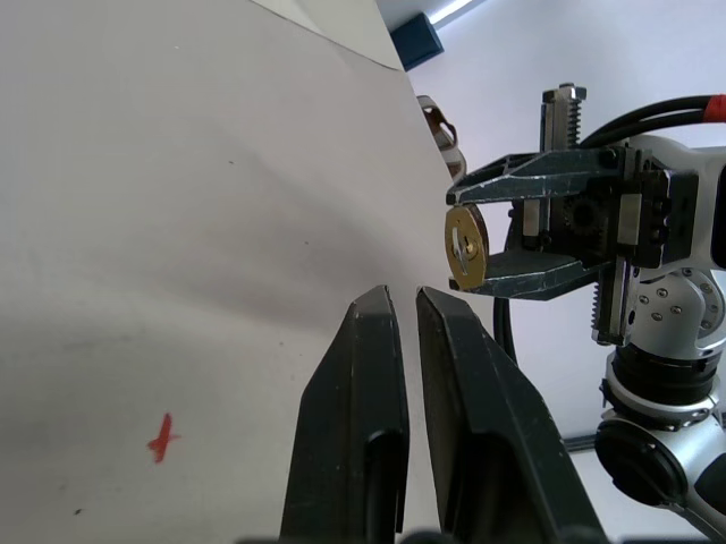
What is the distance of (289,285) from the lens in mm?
236

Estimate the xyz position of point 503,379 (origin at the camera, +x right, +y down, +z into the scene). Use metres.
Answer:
(0.021, 0.016, 0.066)

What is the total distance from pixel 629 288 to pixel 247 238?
168mm

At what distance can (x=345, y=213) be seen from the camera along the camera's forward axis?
0.33 meters

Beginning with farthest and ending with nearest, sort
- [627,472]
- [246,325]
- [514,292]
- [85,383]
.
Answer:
[627,472]
[246,325]
[514,292]
[85,383]

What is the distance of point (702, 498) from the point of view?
295mm

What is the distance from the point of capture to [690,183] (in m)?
0.17

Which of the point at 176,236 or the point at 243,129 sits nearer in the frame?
the point at 176,236

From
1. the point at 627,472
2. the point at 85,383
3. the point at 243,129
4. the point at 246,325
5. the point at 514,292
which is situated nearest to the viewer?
the point at 85,383

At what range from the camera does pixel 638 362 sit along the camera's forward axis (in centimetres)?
30.3

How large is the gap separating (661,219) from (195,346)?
17.8 cm

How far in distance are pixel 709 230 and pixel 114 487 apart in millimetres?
231

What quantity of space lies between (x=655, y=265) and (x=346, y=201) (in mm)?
218

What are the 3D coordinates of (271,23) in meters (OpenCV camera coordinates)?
(-0.070, -0.192, 0.336)

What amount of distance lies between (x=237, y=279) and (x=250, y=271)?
1.1 cm

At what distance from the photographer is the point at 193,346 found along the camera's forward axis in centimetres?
16.8

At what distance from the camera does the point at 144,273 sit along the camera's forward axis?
0.526 ft

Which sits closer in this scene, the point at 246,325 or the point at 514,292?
the point at 514,292

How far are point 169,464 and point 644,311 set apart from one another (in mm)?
282

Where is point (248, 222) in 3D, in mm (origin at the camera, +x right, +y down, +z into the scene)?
(-58, -26, 224)

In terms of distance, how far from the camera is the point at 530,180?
0.484 feet

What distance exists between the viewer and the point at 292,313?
0.751 feet

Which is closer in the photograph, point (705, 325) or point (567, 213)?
point (567, 213)
